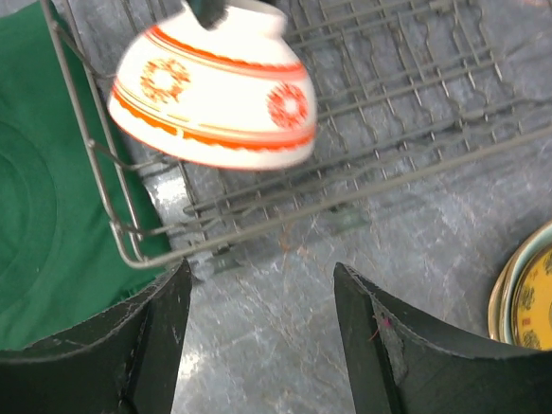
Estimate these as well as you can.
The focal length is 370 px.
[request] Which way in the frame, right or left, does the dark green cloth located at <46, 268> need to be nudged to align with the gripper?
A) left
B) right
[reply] B
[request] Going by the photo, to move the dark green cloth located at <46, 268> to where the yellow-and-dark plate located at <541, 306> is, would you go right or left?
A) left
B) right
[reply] B
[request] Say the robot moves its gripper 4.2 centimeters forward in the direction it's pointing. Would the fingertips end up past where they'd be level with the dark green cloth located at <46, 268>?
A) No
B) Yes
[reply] A
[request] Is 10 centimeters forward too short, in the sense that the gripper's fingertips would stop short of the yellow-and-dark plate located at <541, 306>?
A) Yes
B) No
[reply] B
